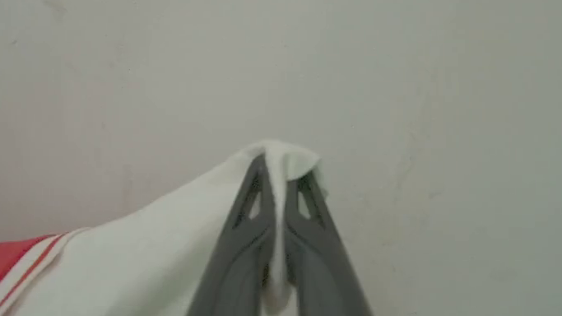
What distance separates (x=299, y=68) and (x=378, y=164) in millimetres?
100

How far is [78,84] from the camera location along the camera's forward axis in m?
0.33

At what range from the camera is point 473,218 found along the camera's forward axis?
0.34 meters

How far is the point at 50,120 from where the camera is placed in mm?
341

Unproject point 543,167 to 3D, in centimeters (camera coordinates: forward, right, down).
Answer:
(31.9, 20.5, 0.7)

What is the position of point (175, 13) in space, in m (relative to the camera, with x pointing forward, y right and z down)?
(0.306, -0.082, -0.112)

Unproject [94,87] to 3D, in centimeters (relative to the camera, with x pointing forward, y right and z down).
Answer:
(33.0, -15.4, -5.8)

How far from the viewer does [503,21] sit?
28.1 centimetres

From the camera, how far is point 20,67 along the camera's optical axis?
12.94 inches

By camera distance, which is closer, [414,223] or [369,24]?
[369,24]

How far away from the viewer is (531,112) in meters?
0.30

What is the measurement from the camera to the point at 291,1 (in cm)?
29.3

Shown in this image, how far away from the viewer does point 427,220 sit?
1.128 ft

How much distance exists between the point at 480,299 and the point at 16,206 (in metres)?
0.42

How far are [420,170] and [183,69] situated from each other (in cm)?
20.6

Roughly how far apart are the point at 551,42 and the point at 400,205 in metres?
0.17

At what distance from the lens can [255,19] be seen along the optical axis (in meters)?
0.30

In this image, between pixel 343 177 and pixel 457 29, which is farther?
pixel 343 177

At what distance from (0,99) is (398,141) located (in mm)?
333

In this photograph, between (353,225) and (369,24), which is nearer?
(369,24)

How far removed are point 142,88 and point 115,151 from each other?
0.06 meters
